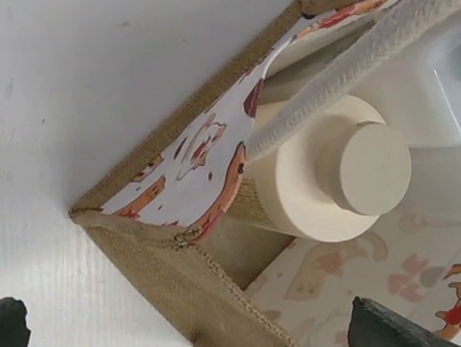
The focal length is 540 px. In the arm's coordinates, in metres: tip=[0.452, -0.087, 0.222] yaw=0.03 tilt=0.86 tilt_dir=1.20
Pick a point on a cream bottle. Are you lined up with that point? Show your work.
Cream bottle: pixel (342, 172)
Spot straight below the gripper: (59, 238)
Gap right in the image ≈ 0.088 m
Gap up in the image ≈ 0.038 m
Image right, in the arm's axes = (cos(yaw), sin(yaw)) = (cos(0.03), sin(0.03)) = (1.000, 0.030)
Image up, in the arm's axes = (-sin(yaw), cos(yaw)) = (-0.030, 1.000)
Move = gap right * image right + gap up * image up = 0.088 * (1.000, 0.030) + 0.038 * (-0.030, 1.000) = (0.087, 0.041) m
Target = tip + move = (0.452, -0.087) + (0.087, 0.041) = (0.539, -0.046) m
Length of the move = sqrt(0.087^2 + 0.041^2) = 0.096 m
Lined up (within 0.02 m)? 0.096 >= 0.02, so no
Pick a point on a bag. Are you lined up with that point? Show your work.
Bag: pixel (189, 256)
Spot straight below the gripper: (59, 238)
Gap right in the image ≈ 0.026 m
Gap up in the image ≈ 0.005 m (measured in the arm's xy plane; from this camera angle, the point appears below the landing spot)
Image right, in the arm's axes = (cos(yaw), sin(yaw)) = (cos(0.03), sin(0.03)) = (1.000, 0.030)
Image up, in the arm's axes = (-sin(yaw), cos(yaw)) = (-0.030, 1.000)
Move = gap right * image right + gap up * image up = 0.026 * (1.000, 0.030) + 0.005 * (-0.030, 1.000) = (0.026, 0.006) m
Target = tip + move = (0.452, -0.087) + (0.026, 0.006) = (0.478, -0.081) m
Length of the move = sqrt(0.026^2 + 0.006^2) = 0.027 m
Lined up (within 0.02 m)? 0.027 >= 0.02, so no
